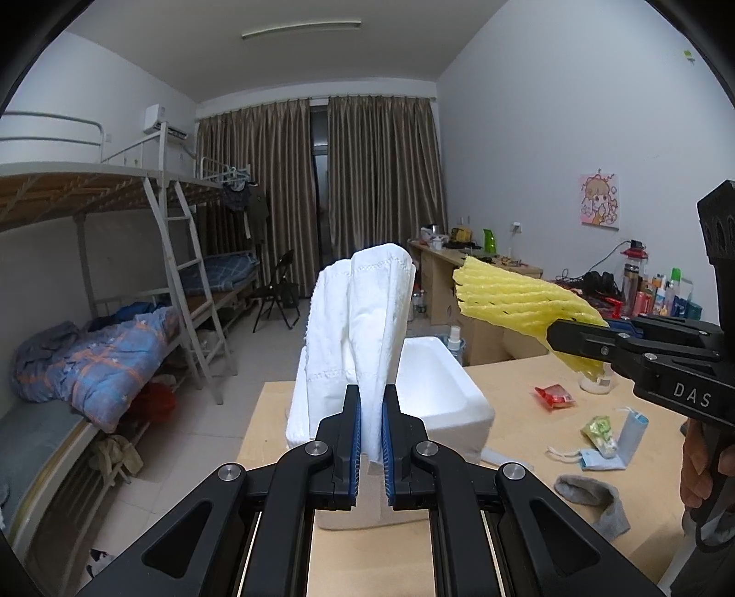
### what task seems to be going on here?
sorting or moving cloths with grippers

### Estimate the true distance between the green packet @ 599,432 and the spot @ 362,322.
I'd say 432 millimetres.

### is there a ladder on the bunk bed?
yes, a ladder is attached

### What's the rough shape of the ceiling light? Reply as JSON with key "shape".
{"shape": "long thin tube"}

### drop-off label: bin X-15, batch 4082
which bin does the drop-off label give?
The label gives bin X-15.

